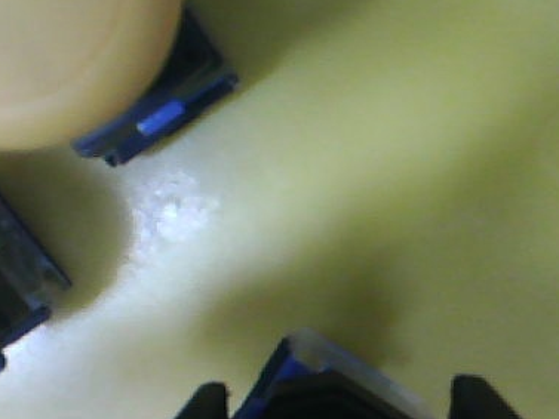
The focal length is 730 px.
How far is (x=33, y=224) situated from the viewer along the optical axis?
164 millimetres

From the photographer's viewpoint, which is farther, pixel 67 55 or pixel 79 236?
pixel 79 236

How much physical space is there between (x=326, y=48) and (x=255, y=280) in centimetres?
5.4

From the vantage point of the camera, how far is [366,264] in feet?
0.534

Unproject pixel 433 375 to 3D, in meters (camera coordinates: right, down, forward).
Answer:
(0.035, 0.038, 0.164)

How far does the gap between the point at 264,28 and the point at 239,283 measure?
0.056m

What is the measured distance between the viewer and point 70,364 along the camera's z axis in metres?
0.166

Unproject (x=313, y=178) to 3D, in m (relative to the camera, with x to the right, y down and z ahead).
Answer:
(0.008, -0.007, 0.162)

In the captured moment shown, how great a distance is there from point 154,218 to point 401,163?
5.6cm

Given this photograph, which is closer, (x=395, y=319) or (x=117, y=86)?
(x=117, y=86)

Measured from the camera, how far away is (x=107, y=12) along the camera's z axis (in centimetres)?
8.8

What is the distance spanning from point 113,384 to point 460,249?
0.084 meters

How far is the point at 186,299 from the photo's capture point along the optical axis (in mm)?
164

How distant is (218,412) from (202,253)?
0.065 m

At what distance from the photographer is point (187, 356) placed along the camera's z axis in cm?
16.5

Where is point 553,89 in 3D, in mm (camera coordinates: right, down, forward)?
(61, -27, 160)

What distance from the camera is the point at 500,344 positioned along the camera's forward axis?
0.535 ft

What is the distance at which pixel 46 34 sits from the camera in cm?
8.8

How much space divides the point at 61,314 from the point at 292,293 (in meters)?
0.051

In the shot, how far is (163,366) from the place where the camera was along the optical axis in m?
0.165
